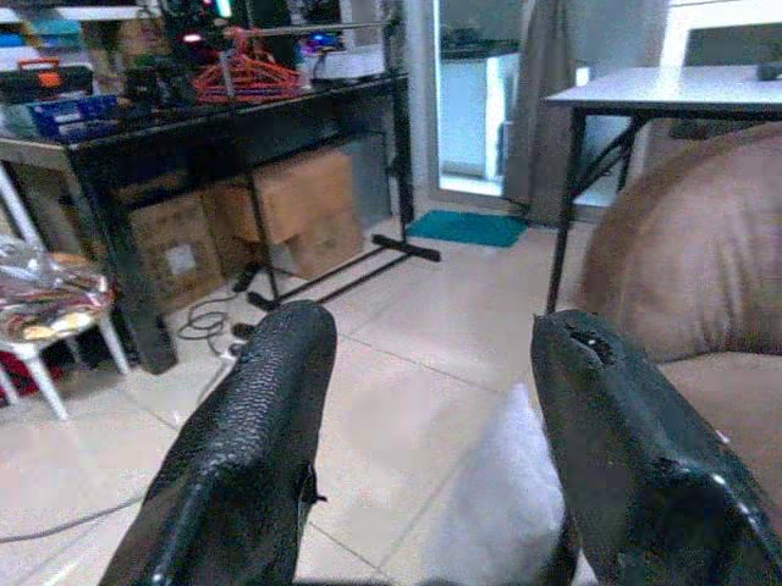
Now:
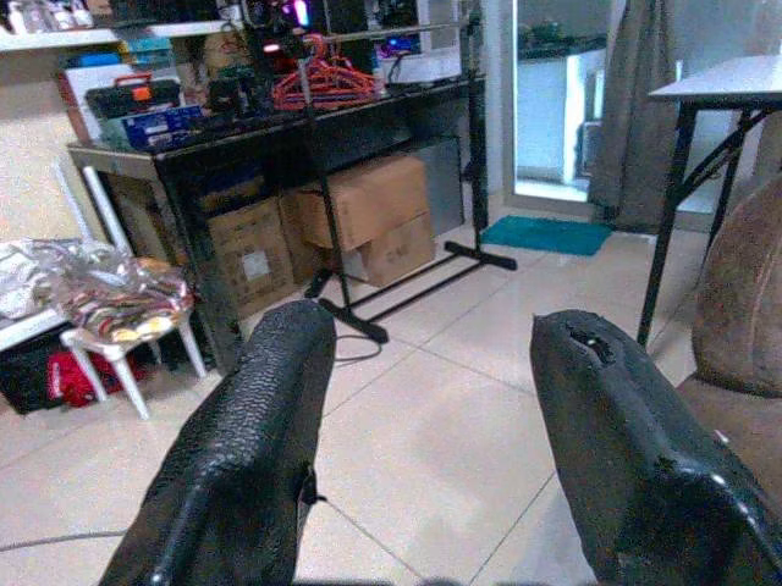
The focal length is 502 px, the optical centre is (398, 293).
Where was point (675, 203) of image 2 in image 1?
[570, 198]
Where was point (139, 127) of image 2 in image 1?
[48, 115]
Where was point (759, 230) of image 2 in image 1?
[630, 221]
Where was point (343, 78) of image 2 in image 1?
[266, 73]
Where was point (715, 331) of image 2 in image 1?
[595, 309]
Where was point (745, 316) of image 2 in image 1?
[620, 296]
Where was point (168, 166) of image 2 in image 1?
[82, 157]
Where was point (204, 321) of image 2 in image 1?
[126, 316]
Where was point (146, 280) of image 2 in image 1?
[61, 274]
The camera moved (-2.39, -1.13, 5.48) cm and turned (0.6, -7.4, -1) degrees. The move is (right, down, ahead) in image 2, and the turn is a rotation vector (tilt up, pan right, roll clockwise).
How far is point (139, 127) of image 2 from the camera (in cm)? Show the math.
Match in image 1: (48, 115)
Lens distortion: small
Without the rotation = (48, 115) rotated by (-0.6, 7.4, 1) degrees = (141, 129)
Disparity in x = 141 - 139 = 2 px, too small to triangulate
Depth ≈ 148.4 cm
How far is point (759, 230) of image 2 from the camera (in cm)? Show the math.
Match in image 1: (630, 221)
Lens distortion: small
Without the rotation = (630, 221) rotated by (-0.6, 7.4, 1) degrees = (715, 226)
Disparity in x = 715 - 759 = -44 px
Pixels from centre = 715 - 398 = 317 px
Depth = (focal length × move right - pixels from centre × move ahead) / disparity = (502 × (-2.39) - 317 × 5.48) / (-44) = (-1199.78 - 1737.16) / (-44) = -2936.94 / (-44) = 66.7 cm
